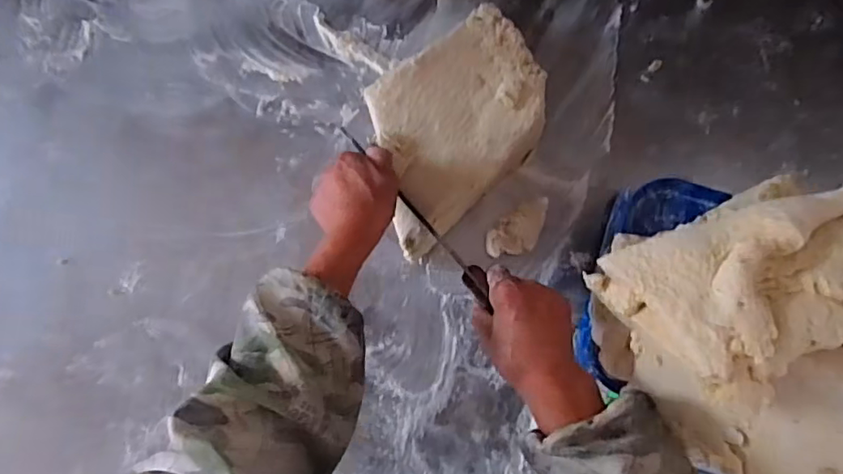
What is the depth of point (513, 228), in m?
0.667
